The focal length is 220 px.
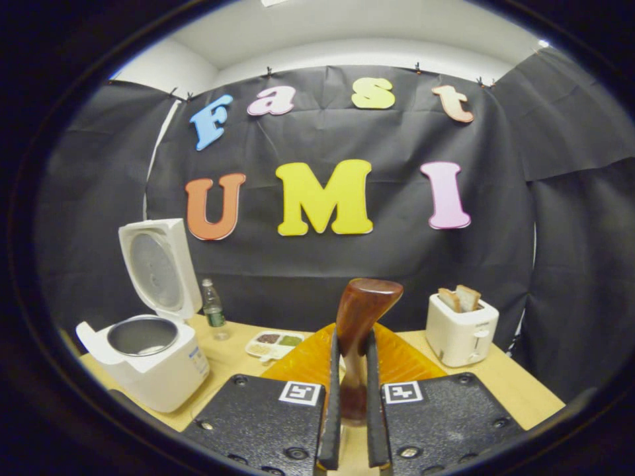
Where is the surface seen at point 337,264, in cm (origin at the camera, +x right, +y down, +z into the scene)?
(7.1, 11.2, 77.1)

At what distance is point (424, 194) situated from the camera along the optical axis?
2.320 ft

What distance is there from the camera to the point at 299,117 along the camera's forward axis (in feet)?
2.591

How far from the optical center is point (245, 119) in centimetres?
82.9

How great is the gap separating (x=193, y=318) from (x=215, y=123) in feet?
3.421

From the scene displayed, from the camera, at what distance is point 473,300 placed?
398 mm

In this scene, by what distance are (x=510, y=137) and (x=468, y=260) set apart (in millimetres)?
751

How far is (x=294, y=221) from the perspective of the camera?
2.604ft

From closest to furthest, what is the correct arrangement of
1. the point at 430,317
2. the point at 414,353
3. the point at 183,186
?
the point at 414,353 → the point at 430,317 → the point at 183,186

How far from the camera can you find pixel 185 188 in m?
0.859

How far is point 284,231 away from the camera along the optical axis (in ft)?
2.618

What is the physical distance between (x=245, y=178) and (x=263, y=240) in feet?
1.002

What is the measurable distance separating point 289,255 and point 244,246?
7.25 inches

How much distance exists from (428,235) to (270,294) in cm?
65.9

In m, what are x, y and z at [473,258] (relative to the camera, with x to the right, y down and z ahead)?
(0.606, 0.089, 0.663)

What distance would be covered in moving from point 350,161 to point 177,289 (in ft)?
2.405

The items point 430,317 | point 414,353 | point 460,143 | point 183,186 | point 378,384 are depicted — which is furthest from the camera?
point 183,186

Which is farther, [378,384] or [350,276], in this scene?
[350,276]

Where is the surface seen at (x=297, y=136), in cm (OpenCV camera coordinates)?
(-9.8, -47.8, 79.1)

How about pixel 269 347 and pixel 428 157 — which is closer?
pixel 269 347

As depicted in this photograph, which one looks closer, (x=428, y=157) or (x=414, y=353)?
(x=414, y=353)

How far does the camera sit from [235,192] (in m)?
0.823

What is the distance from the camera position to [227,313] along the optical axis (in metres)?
0.790
